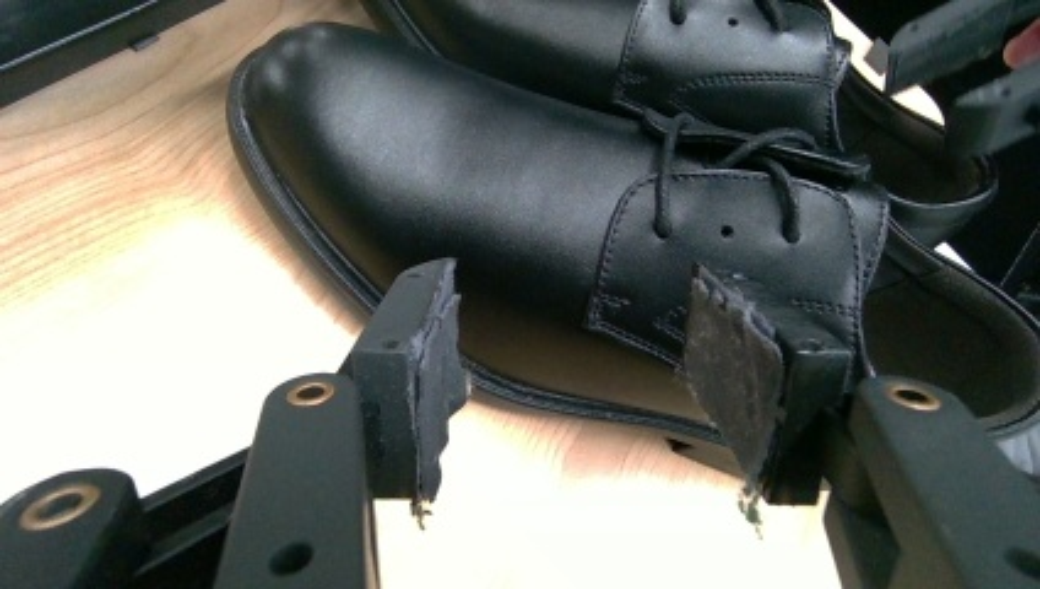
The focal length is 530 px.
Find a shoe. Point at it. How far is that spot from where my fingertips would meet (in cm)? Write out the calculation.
Where the fingertips would meet: at (567, 304), depth ≈ 11.2 cm
Shoe: at (413, 163), depth ≈ 15.9 cm
Ahead = object depth − fingertip depth = 15.9 − 11.2 = 4.7 cm
Right of the fingertips ≈ -4.2 cm
Down from the fingertips ≈ -4.1 cm
Straight-line distance = √(ahead² + right² + down²) = √(4.7² + (-4.2)² + (-4.1)²) = 7.5 cm
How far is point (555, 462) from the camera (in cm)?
19.5
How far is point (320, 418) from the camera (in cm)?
6.6
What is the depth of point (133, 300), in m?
0.161
